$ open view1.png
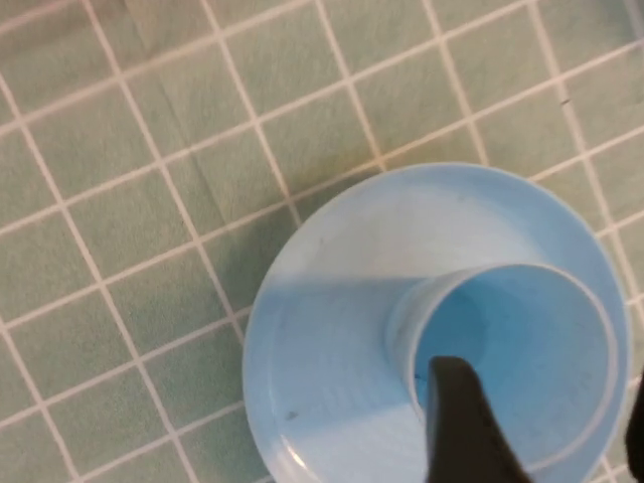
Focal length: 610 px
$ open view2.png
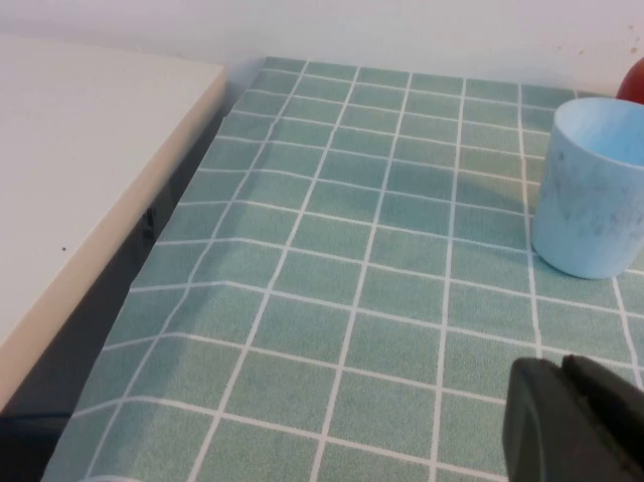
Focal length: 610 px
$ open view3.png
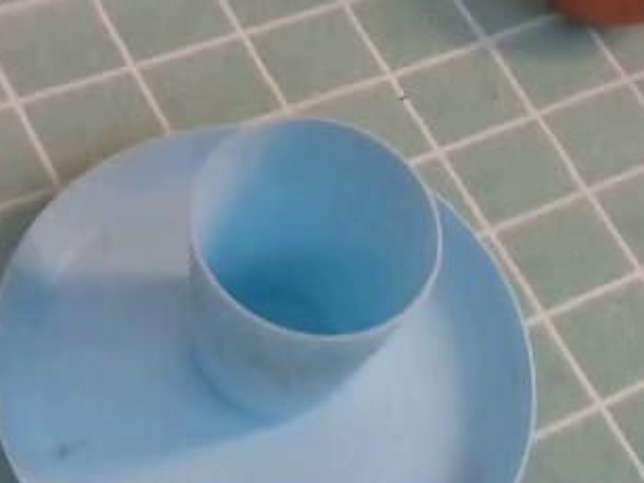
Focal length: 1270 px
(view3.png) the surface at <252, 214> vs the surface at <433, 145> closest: The surface at <252, 214>.
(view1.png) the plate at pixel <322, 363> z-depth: 29.0 cm.
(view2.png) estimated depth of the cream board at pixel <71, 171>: 44.4 cm.
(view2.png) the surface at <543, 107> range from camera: 57.4 cm.
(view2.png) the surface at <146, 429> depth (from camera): 28.1 cm.
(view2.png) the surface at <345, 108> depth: 55.4 cm.
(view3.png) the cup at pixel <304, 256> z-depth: 43.4 cm.
